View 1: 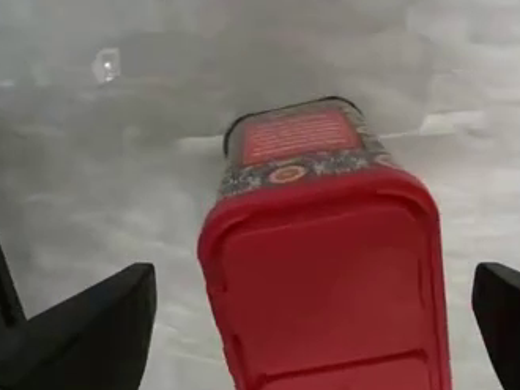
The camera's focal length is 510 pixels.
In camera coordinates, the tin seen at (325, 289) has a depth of 0.106 m.
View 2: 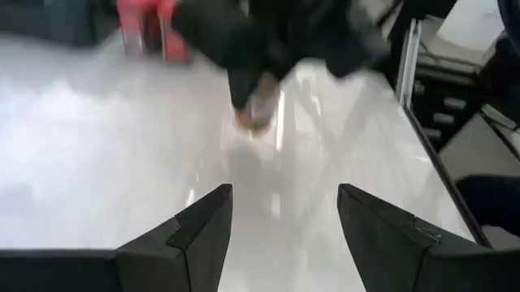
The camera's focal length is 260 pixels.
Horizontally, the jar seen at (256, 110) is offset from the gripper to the left.
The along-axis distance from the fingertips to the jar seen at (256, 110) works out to 0.167 m.
